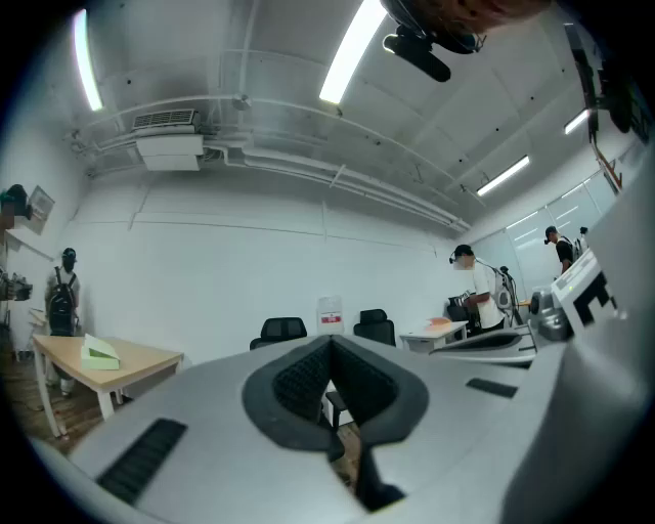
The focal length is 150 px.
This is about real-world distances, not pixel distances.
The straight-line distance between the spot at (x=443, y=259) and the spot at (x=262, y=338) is 12.1 feet.
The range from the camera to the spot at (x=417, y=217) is 10.2 feet.
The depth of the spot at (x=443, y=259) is 9.9 feet.
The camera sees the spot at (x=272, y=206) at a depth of 6.2 feet.
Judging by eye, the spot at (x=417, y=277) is 8.0 feet from the camera.
